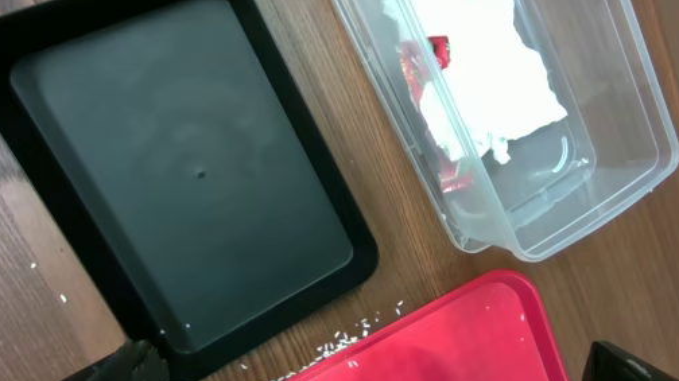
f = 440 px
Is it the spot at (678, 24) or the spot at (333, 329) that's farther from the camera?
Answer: The spot at (678, 24)
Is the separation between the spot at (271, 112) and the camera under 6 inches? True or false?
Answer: False
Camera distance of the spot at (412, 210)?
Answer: Approximately 15.8 inches
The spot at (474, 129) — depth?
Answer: Approximately 15.4 inches
